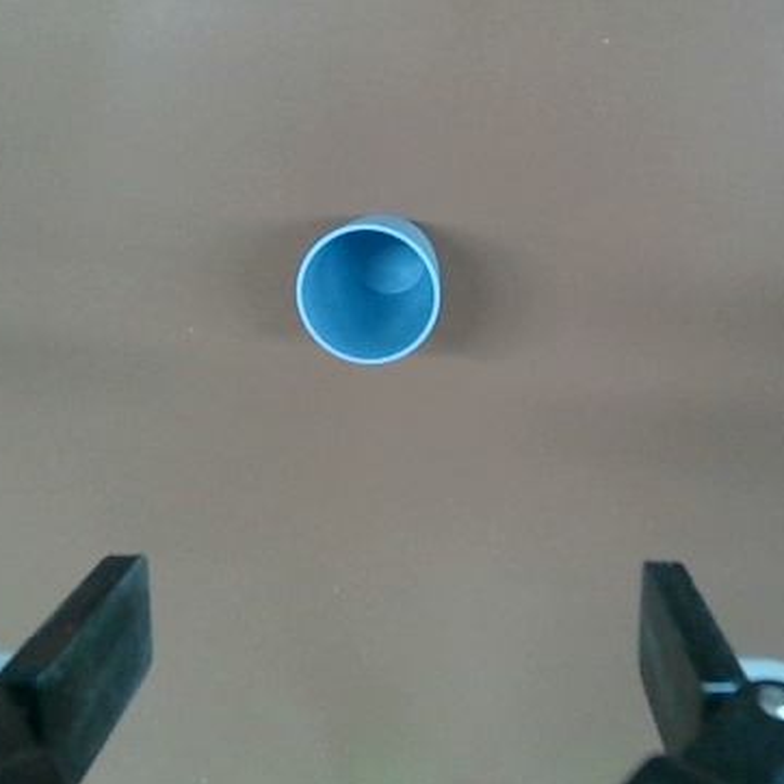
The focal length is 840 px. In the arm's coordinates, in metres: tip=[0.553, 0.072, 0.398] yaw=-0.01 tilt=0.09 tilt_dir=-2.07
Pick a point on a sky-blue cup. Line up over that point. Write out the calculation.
Sky-blue cup: at (369, 278)
Where the gripper would land: (461, 249)
Gap right in the picture ≈ -0.062 m
Gap up in the picture ≈ -0.019 m
Picture right, in the arm's axes = (cos(yaw), sin(yaw)) = (cos(-0.01), sin(-0.01)) = (1.000, -0.010)
Picture up, in the arm's axes = (-sin(yaw), cos(yaw)) = (0.010, 1.000)
Move = gap right × picture right + gap up × picture up = -0.062 × (1.000, -0.010) + (-0.019) × (0.010, 1.000) = (-0.062, -0.018) m
Target = tip + move = (0.553, 0.072) + (-0.062, -0.018) = (0.491, 0.054) m
Length of the move = √((-0.062)² + (-0.018)²) = 0.065 m
Lined up before the move (within 0.02 m)? 0.065 ≥ 0.02, so no
